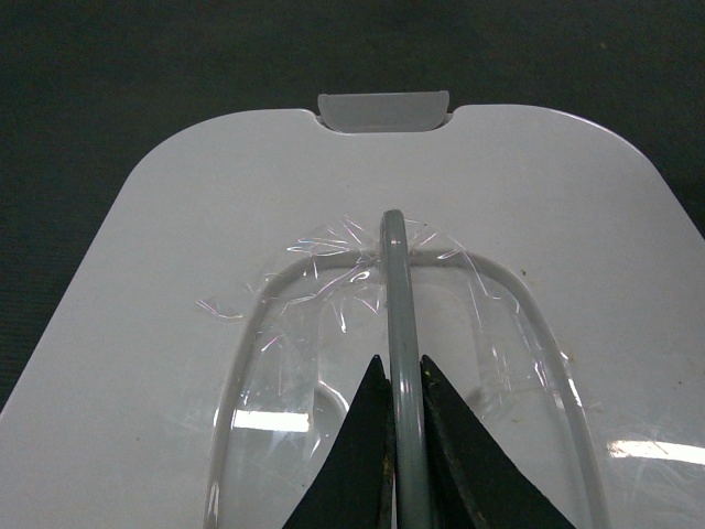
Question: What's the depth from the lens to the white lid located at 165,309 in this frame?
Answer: About 14.5 cm from the camera.

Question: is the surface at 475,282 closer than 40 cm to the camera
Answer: yes

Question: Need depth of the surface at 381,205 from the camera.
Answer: Estimated at 17.2 cm.

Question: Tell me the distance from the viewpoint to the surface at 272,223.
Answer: Approximately 16.9 cm.

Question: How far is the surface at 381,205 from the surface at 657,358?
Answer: Roughly 10.3 cm in a straight line.

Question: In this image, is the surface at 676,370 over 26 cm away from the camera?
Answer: no

